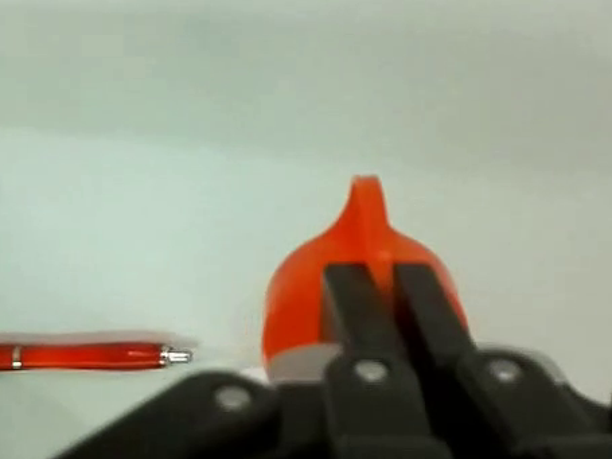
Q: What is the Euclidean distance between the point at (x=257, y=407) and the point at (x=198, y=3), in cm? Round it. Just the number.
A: 28
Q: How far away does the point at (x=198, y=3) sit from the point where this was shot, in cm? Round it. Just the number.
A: 37
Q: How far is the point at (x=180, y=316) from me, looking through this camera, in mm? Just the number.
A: 442
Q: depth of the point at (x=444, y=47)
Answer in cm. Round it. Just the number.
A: 37
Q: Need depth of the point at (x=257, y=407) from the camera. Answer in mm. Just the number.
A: 119
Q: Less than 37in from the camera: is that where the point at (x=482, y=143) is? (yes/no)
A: Yes.
